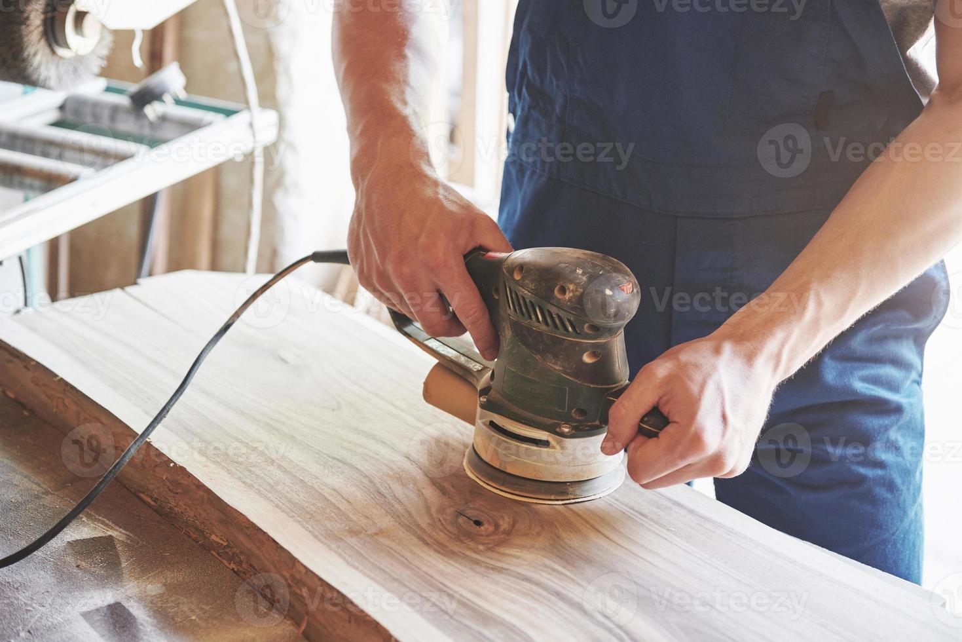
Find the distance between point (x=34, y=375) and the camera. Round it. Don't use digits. One hundred thirty-seven centimetres
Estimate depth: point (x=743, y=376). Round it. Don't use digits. One hundred nine centimetres
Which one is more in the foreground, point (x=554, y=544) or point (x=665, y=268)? Point (x=554, y=544)
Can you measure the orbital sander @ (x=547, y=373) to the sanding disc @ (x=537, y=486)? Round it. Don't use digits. Eleven centimetres
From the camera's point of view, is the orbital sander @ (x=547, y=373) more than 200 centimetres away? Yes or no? No
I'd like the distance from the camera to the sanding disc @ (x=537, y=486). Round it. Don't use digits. One hundred nineteen centimetres
